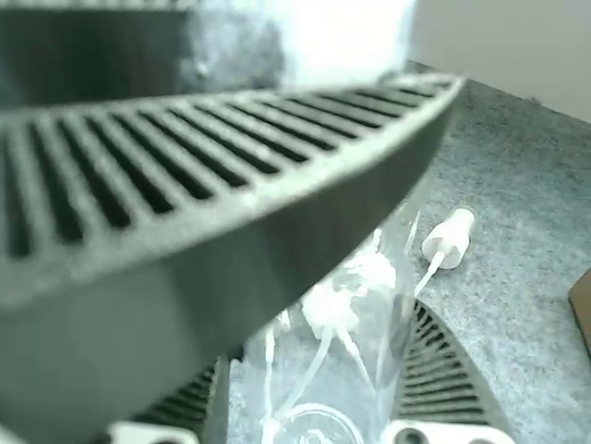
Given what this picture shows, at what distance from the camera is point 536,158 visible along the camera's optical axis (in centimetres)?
33.0

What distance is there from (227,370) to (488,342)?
0.546 ft

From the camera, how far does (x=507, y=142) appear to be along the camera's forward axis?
0.34 meters

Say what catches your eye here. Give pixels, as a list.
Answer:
- clear bottle [369, 277]

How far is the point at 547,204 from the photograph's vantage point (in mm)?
296

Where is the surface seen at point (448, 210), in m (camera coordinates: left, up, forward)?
(-0.096, 0.008, 0.281)

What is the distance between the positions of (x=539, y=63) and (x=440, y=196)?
182 millimetres

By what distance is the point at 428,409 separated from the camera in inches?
3.33

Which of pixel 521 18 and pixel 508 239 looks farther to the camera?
pixel 521 18

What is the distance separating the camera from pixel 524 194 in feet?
0.98

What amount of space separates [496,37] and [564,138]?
107mm

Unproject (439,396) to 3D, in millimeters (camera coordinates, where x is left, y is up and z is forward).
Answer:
(-28, -36, 87)

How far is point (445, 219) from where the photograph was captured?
0.28 m

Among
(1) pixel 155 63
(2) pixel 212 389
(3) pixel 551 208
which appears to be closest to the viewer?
(1) pixel 155 63

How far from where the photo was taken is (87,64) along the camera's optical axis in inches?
2.47

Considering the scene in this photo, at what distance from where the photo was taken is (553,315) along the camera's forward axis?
0.767 ft

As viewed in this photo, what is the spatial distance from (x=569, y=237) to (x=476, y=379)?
235mm

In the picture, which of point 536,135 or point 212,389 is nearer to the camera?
point 212,389
